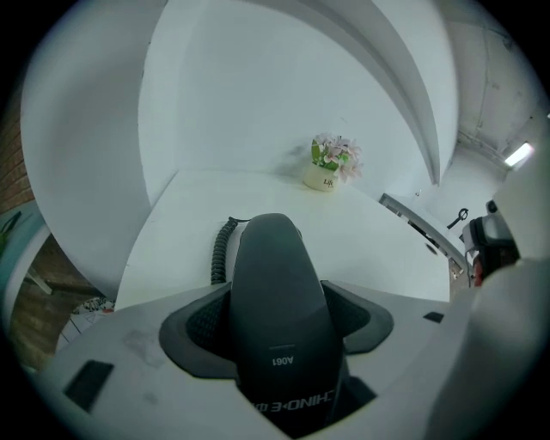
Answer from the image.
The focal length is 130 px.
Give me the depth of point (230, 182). 0.311 m.
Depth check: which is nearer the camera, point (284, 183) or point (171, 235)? Point (171, 235).
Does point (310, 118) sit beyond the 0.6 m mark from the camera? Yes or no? No.
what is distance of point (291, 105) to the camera 0.334 m.
